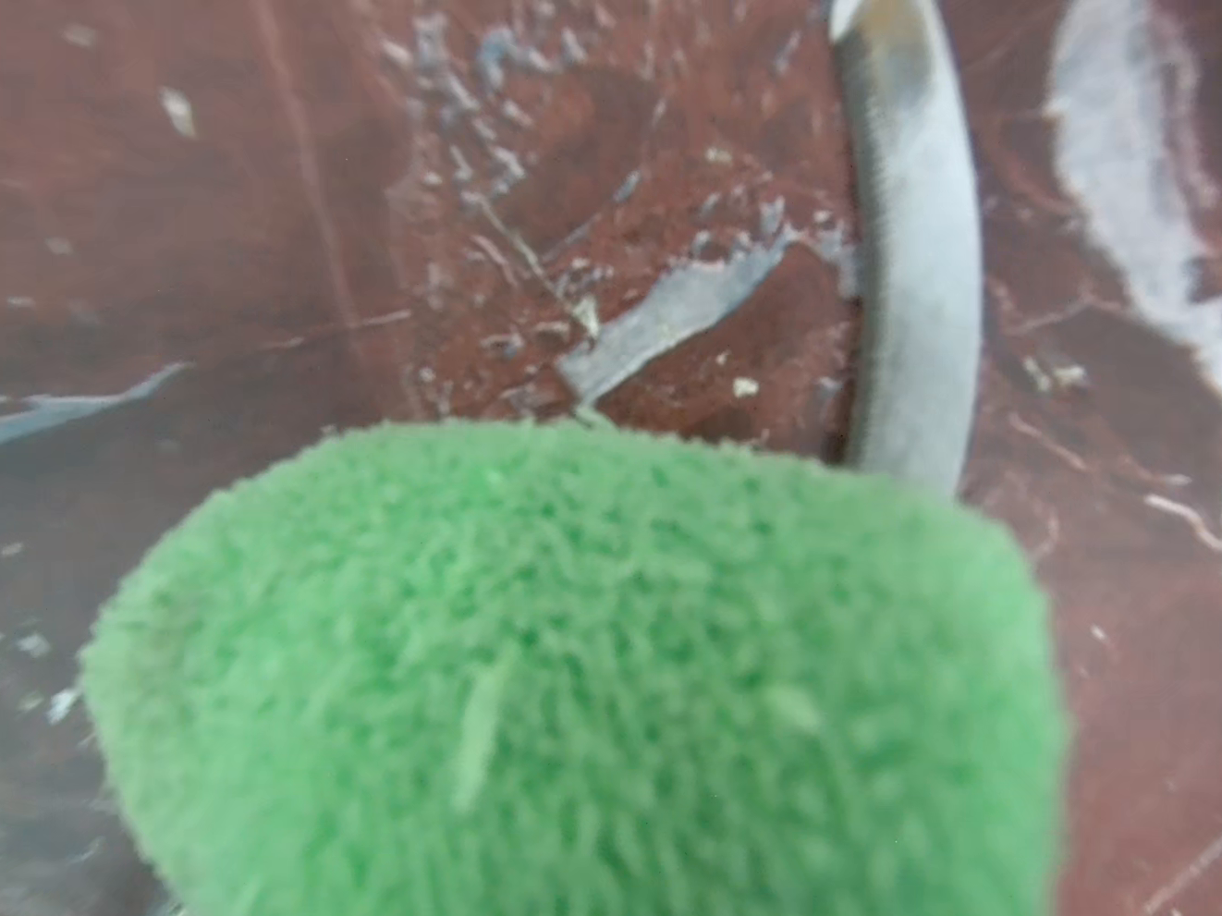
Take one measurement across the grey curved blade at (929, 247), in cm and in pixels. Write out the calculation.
Physical size ≈ 1.5 cm
Edges: (857, 250), (981, 245)
Size in pixels = √((981 - 857)² + (250 - 245)²) = 124 px
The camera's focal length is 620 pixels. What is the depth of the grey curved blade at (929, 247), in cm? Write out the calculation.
Depth = focal length × physical size / size in pixels = 620 × 1.5 / 124 = 7.5 cm
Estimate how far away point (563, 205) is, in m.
0.084
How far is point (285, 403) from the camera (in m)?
0.100
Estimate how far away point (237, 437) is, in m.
0.104
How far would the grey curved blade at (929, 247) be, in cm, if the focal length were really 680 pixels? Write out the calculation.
Depth = focal length × physical size / size in pixels = 680 × 1.5 / 124 = 8.2 cm
